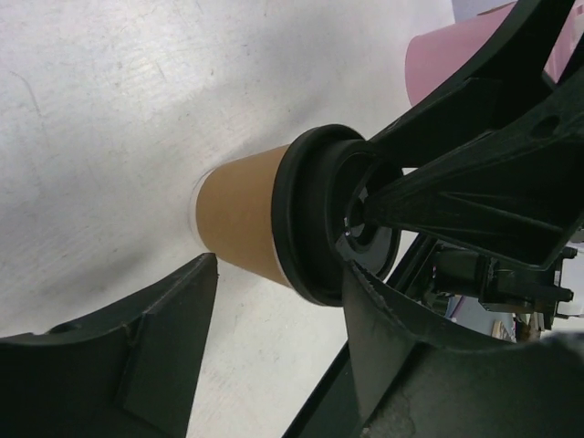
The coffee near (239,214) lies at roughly 17.8 cm from the camera.
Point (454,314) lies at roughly 55.9 cm from the camera.
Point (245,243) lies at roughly 17.7 cm from the camera.
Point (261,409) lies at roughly 27.1 cm from the camera.
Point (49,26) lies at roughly 16.4 cm from the camera.
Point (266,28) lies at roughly 26.1 cm from the camera.
